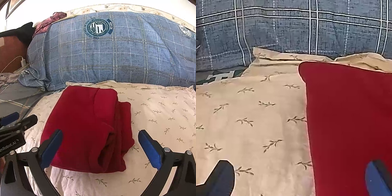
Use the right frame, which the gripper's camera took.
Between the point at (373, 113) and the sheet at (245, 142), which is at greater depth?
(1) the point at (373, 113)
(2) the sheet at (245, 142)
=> 2
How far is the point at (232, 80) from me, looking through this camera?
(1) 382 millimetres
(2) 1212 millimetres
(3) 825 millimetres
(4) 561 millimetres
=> 1
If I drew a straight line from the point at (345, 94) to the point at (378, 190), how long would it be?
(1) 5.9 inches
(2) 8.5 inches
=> 1
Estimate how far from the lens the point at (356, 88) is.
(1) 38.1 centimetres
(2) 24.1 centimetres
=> 2
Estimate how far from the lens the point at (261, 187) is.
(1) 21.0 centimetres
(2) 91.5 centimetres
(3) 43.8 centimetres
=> 1
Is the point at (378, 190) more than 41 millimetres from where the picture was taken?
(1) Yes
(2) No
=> 1
